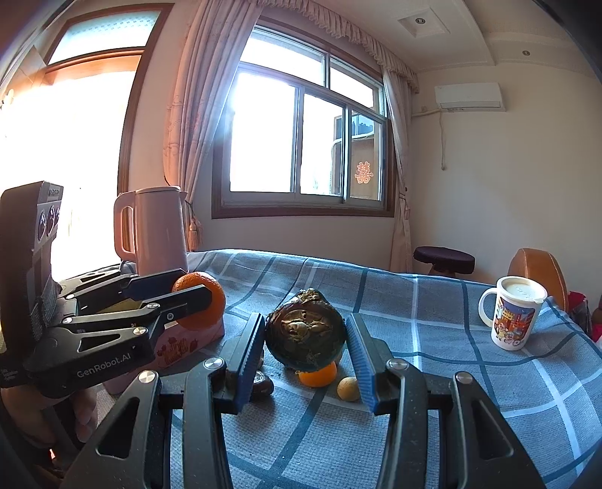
In the real world, how wide is the dark wrinkled fruit at (306, 333)?

Around 4.0 centimeters.

distance from the dark wrinkled fruit at (306, 333) to the pink kettle at (160, 245)?

Around 48.4 centimeters.

i need the depth for the small orange at (201, 319)

Around 16.2 centimeters.

How far into the scene is the pink kettle, counting from the camera?

Around 45.5 centimeters.

